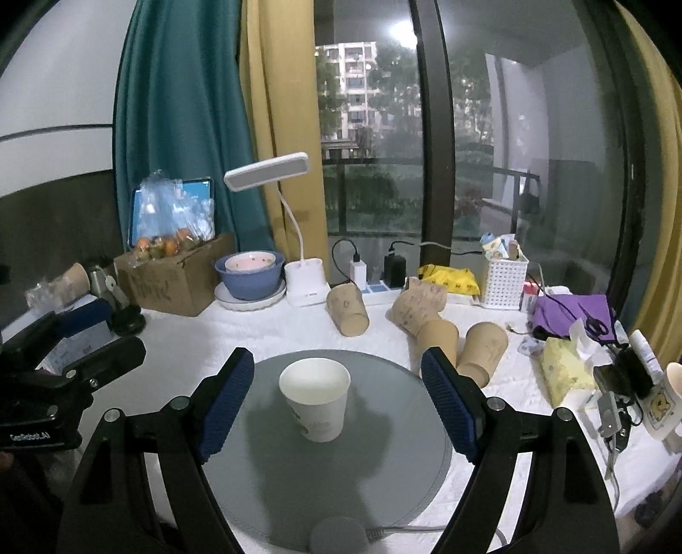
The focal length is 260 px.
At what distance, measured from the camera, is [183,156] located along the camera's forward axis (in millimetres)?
573

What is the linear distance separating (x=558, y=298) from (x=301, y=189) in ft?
2.066

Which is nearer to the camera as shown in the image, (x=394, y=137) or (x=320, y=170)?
(x=320, y=170)

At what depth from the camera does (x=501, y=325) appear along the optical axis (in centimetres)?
45.1

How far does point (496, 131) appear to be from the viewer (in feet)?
1.779

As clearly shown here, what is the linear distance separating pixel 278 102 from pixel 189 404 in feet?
1.882

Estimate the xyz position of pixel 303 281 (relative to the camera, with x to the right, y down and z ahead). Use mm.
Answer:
(-79, 5, 609)

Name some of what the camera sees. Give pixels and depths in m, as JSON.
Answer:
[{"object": "cup", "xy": [315, 400], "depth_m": 0.228}, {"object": "mat", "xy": [264, 481], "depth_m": 0.209}]

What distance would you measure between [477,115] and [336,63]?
40.7 centimetres

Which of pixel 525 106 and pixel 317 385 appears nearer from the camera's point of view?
pixel 317 385

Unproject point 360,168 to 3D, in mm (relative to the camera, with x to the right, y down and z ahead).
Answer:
(63, -299, 664)

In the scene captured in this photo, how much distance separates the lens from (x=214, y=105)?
20.51 inches

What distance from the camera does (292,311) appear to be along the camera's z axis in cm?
56.5

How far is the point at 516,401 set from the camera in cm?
27.5

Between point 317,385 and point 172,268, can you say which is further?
point 172,268

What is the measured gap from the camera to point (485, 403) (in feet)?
0.234

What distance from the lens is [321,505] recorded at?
0.608ft

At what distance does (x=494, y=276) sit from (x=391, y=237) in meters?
0.323
